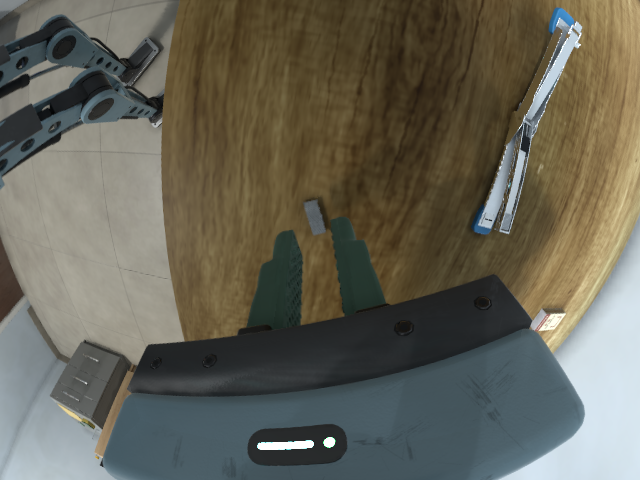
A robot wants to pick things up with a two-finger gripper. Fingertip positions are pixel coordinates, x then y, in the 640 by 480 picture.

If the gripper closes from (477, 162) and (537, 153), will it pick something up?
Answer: Yes

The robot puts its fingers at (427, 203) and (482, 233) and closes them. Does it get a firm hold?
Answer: No

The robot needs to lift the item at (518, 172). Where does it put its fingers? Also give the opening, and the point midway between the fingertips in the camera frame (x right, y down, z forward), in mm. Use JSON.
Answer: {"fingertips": [[502, 76], [546, 127]], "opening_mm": 61, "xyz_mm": [152, -101, 135]}

